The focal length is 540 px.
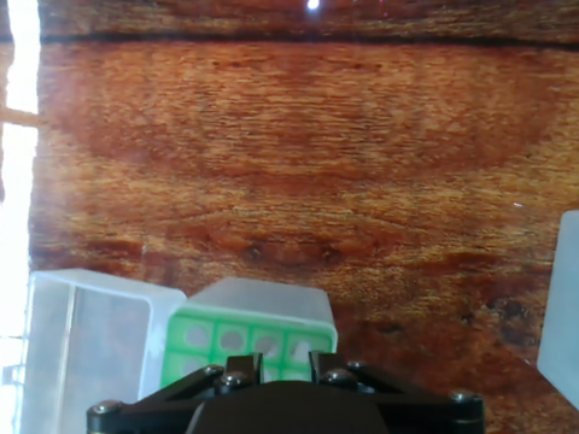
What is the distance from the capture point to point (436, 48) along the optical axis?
1.260 ft

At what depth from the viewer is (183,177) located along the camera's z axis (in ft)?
1.31

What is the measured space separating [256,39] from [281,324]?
22.1 cm

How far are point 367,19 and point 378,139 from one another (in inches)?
3.34

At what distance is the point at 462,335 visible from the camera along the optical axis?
1.281 feet

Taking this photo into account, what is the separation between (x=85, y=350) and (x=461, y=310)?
0.26m

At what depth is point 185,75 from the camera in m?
0.40

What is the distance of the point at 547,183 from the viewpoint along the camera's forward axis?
38.2 cm

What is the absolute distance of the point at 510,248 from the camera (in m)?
0.39

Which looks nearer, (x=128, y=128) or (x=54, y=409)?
(x=54, y=409)

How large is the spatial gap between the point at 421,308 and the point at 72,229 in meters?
0.26

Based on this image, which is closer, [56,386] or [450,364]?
[56,386]

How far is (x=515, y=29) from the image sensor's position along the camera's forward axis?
1.247 feet

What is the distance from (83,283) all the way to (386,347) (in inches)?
8.50

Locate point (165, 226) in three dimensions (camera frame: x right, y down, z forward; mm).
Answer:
(-91, 7, 401)

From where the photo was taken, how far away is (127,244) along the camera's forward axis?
1.325ft

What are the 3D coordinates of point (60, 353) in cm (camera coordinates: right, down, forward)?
(-15.1, 9.0, 36.4)

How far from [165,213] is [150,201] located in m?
0.01

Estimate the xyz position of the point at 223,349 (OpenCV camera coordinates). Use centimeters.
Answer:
(-3.2, 6.4, 26.7)

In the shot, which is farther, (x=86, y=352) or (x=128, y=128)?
(x=128, y=128)

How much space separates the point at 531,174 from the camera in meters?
0.38
